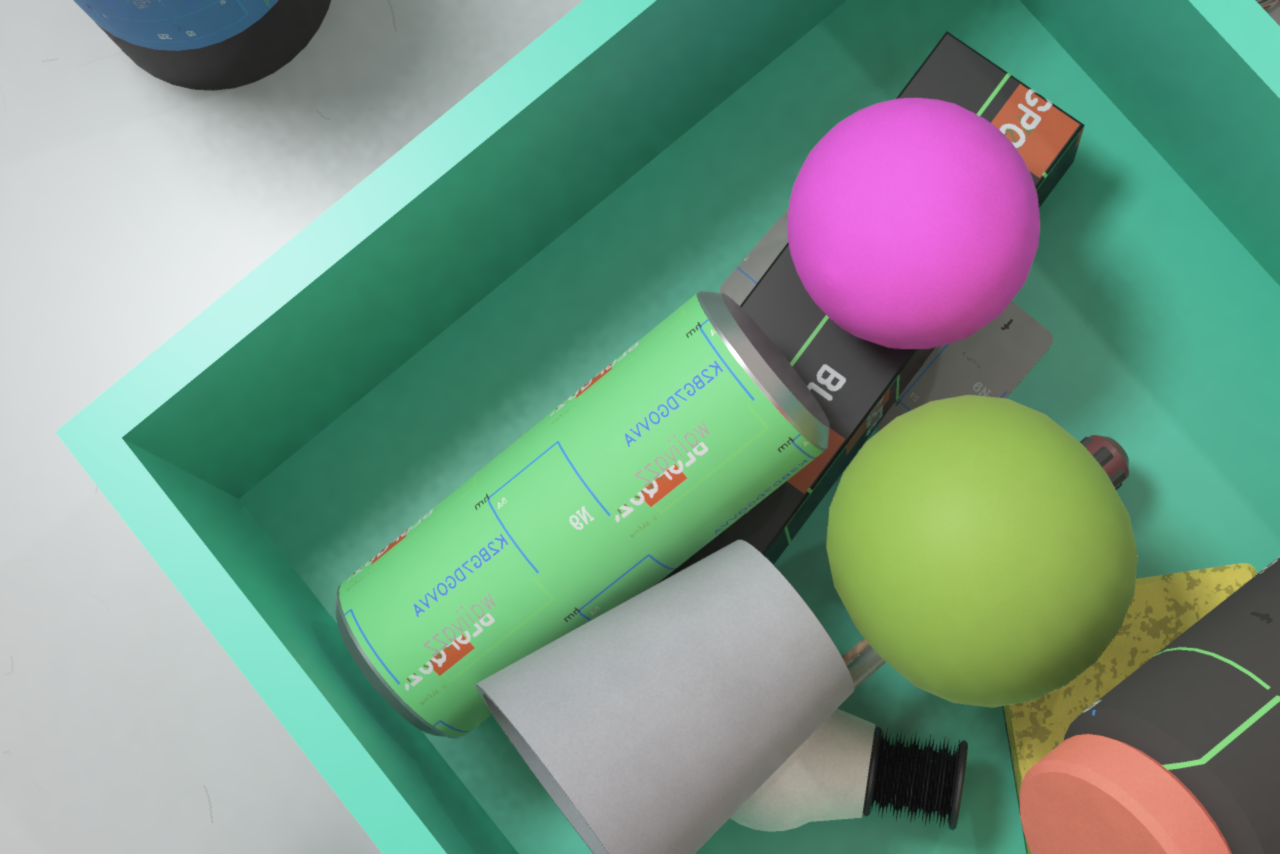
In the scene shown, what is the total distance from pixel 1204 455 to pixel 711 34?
187 mm

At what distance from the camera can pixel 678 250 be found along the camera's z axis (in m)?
0.735

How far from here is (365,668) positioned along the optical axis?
2.106ft

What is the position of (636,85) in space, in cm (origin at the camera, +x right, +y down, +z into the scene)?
(-0.1, -9.3, 67.1)

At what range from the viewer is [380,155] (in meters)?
0.751

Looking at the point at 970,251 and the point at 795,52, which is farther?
the point at 795,52

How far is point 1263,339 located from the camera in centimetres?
71.4

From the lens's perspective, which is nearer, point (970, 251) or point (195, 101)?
point (970, 251)

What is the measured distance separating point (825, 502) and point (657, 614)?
0.114 metres

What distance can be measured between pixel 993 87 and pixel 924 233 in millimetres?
89

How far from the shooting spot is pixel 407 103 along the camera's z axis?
0.753 meters

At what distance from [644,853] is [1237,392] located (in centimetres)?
23.4

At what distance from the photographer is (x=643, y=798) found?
0.600m

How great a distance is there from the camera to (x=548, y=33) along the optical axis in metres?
0.627

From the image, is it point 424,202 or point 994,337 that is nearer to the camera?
point 424,202

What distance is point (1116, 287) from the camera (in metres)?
0.721

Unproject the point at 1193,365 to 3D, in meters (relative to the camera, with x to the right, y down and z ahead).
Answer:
(0.161, -0.018, 0.715)
